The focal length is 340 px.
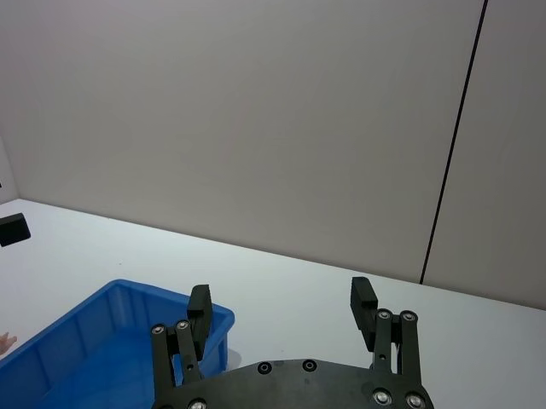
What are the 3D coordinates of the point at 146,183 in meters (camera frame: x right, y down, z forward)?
(-0.255, -0.043, 0.683)

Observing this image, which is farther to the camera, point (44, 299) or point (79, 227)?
point (79, 227)

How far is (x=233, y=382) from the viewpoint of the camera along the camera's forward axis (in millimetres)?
100

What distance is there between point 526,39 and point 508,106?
7.7 cm

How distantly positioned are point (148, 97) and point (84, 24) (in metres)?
0.171

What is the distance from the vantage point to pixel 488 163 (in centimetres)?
46.1

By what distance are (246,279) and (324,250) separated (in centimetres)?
14.9

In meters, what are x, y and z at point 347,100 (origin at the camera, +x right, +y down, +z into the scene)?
(0.112, -0.153, 0.495)

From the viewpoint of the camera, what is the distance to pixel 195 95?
1.882 feet

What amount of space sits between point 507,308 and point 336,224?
0.936ft

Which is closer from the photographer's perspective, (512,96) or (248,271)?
(512,96)

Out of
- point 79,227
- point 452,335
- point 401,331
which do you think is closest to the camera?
point 401,331

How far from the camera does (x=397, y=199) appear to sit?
52.5 centimetres

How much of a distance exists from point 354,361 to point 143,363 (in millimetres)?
257

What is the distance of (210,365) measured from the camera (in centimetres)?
35.9

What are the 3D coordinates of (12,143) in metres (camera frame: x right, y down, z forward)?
(-0.602, -0.142, 0.773)

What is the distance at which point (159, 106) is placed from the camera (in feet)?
1.984

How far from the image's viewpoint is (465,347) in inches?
17.32

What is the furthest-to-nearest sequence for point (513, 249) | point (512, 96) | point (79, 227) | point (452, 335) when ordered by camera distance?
point (79, 227) → point (513, 249) → point (452, 335) → point (512, 96)

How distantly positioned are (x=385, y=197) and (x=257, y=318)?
0.270m

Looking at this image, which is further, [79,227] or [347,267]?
[79,227]

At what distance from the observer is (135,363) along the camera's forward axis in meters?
0.399

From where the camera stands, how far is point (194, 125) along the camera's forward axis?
1.953ft
